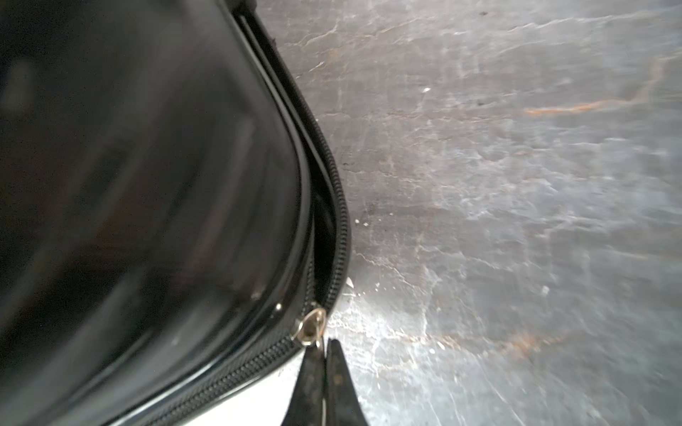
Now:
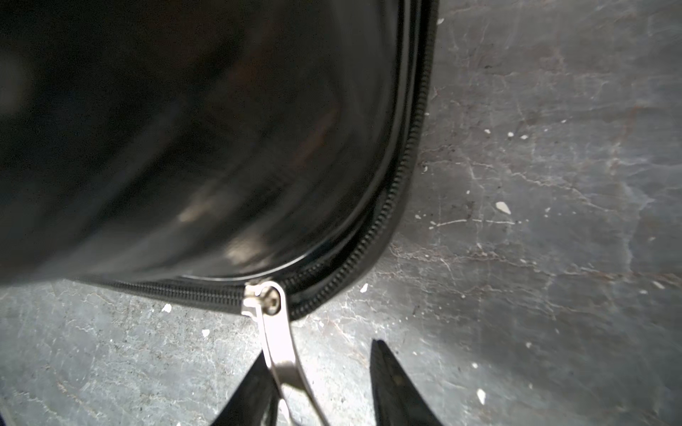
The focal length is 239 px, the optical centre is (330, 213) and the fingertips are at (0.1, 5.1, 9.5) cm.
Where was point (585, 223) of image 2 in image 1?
[400, 296]
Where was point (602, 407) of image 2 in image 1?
out of view
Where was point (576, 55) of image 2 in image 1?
[401, 163]
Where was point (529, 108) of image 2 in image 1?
[370, 201]
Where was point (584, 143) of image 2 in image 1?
[402, 233]
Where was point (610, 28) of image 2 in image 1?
[422, 146]
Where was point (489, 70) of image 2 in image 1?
[346, 167]
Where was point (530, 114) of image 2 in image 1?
[371, 206]
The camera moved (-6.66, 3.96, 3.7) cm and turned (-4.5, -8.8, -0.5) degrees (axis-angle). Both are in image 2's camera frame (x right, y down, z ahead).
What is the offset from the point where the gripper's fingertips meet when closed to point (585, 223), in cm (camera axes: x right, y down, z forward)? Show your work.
In image 1: (400, 296)
Lens distortion: small
Corrected for the turn = (400, 296) rotated by (4.5, 8.8, 0.5) degrees = (439, 280)
Parallax in x = 439 - 585 = -146 px
Pixels from centre = 439 - 330 = 109 px
Depth = (focal length * move right - pixels from centre * move ahead) / parallax = (239 * (-6.66) - 109 * 3.7) / (-146) = (-1591.74 - 403.3) / (-146) = -1995.04 / (-146) = 13.7 cm
Right of the camera = (x - centre x) * depth / focal length = (585 - 330) * 13.7 / 239 = 14.6 cm
Down from the camera = (y - centre y) * depth / focal length = (223 - 213) * 13.7 / 239 = 0.6 cm
Offset = (right, down, depth) - fingertips = (14.6, 0.6, 13.7) - (0.1, 5.1, 9.5) = (14.5, -4.5, 4.2) cm
Is that point where the fingertips would close? no
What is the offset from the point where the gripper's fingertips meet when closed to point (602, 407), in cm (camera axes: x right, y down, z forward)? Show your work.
In image 1: out of view, so can't triangulate
Estimated depth ≈ 12.1 cm
Right of the camera ≈ 13.8 cm
Down from the camera ≈ 9.2 cm
Offset = (right, down, depth) - fingertips = (13.8, 9.2, 12.1) - (0.1, 5.1, 9.5) = (13.7, 4.1, 2.6) cm
Is that point where the fingertips would close? no
